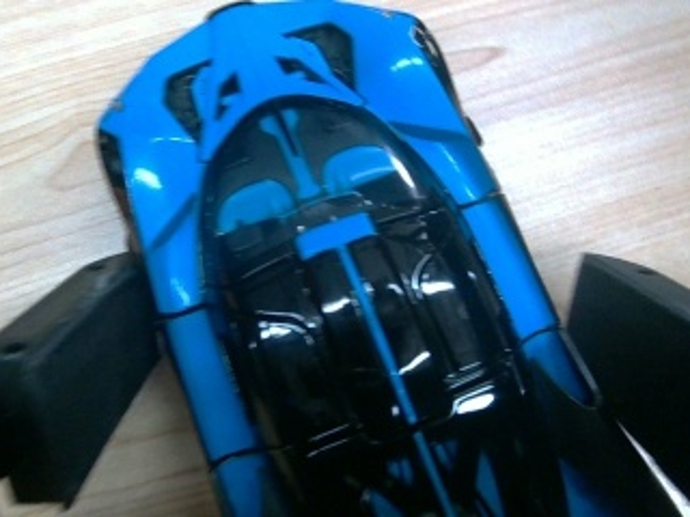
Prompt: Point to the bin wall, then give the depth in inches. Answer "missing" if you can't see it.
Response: missing

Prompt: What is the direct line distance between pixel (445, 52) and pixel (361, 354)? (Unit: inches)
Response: 3.3

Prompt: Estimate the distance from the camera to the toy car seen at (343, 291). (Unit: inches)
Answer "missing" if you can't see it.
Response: 2.7

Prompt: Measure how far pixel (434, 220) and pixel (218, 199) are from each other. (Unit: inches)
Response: 1.4

